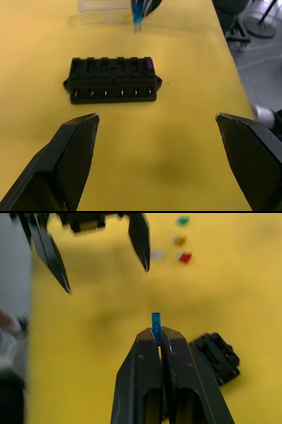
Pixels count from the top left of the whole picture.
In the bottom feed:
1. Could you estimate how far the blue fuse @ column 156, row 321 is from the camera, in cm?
10.1 cm
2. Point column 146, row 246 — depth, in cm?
17.6 cm
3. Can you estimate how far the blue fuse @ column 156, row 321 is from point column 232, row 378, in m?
0.123 m
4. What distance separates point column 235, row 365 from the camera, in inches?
6.9 in
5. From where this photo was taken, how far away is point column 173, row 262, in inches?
11.2 in
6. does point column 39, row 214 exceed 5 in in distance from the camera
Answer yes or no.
yes
